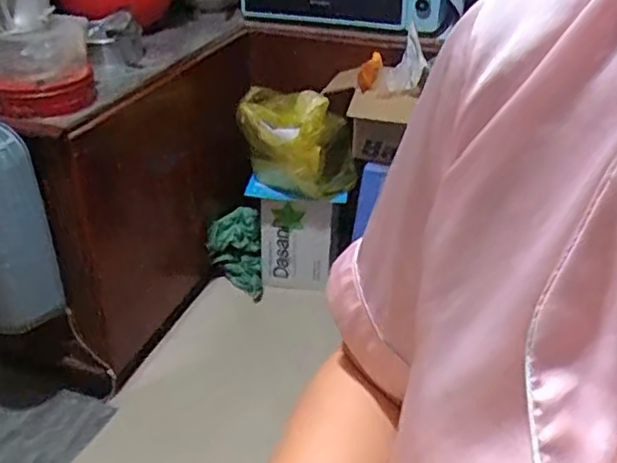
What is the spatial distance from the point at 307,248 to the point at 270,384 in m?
0.45

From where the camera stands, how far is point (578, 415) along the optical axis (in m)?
0.21

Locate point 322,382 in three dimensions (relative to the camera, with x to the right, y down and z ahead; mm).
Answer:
(9, 93, 399)

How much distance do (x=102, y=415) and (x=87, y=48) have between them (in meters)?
0.95

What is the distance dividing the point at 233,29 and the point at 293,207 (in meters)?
0.55

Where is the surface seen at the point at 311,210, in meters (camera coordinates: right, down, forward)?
(0.010, -0.064, 2.022)

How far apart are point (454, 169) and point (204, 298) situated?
1841 millimetres

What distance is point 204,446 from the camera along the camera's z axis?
6.413ft

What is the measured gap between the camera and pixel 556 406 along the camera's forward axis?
8.46 inches

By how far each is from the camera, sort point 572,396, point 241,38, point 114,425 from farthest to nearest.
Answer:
point 241,38 > point 114,425 > point 572,396

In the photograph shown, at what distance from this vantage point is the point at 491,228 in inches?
9.86

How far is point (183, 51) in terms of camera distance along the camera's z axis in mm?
1766

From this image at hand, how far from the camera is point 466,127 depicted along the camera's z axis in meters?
0.25

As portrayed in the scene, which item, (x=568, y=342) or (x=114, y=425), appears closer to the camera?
(x=568, y=342)

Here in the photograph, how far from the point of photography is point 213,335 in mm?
1988

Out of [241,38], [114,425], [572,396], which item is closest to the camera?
[572,396]

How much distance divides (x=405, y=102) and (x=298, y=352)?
0.92m

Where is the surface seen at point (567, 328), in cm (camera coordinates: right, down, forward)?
(8.7, 3.2, 21.8)

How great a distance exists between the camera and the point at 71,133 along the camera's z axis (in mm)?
1449

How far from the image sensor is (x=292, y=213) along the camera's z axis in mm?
1973

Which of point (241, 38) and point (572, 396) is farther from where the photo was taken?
point (241, 38)

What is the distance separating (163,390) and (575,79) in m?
1.77

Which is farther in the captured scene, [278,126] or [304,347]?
[304,347]
